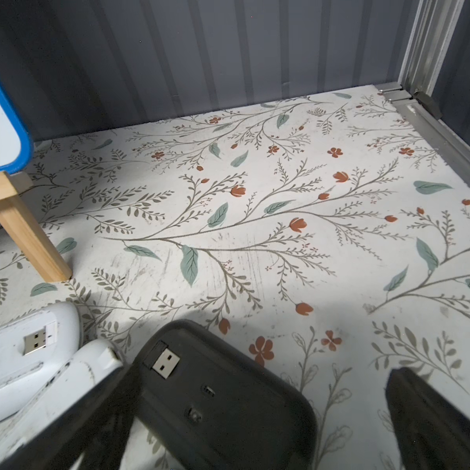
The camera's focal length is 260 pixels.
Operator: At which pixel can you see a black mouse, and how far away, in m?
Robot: 226,407, 0.134 meters
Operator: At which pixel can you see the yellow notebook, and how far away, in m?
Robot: I don't see any yellow notebook in this image.
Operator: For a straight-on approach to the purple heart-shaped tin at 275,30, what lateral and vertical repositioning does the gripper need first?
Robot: This photo doesn't show any purple heart-shaped tin.
